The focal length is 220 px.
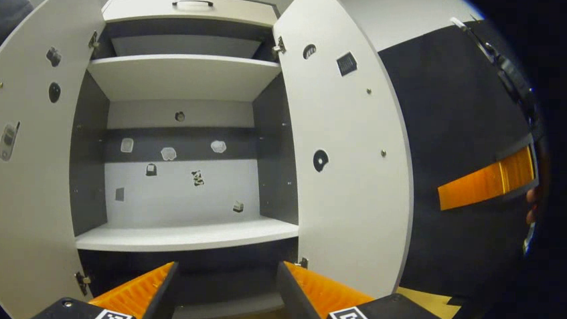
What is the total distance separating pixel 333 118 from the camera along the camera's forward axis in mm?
348

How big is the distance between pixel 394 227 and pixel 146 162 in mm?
639

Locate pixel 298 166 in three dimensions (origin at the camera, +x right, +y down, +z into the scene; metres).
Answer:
(0.033, 0.015, 0.447)

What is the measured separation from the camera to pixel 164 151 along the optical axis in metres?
0.575

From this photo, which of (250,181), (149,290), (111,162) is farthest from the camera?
(250,181)

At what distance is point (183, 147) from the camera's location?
60.6 centimetres

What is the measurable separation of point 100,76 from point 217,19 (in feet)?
1.172

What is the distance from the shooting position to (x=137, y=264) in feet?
1.488

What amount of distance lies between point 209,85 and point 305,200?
0.449 m

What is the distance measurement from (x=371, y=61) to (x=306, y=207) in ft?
1.047

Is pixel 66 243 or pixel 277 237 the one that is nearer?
pixel 66 243

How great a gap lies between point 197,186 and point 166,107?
313 mm

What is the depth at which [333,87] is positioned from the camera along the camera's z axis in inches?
13.49

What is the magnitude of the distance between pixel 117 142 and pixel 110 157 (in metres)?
0.058

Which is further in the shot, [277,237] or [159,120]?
[159,120]

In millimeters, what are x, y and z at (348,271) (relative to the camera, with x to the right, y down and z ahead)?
(119, 198, 295)

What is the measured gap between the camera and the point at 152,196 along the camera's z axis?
541 millimetres

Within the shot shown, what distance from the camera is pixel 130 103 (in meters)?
0.535

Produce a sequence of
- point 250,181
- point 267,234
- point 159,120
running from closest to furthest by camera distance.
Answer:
1. point 267,234
2. point 159,120
3. point 250,181

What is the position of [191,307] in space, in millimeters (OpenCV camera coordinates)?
(-181, 381, 339)

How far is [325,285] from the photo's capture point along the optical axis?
4.24 inches

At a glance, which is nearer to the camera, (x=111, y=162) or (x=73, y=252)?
(x=73, y=252)

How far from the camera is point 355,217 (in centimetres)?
30.2
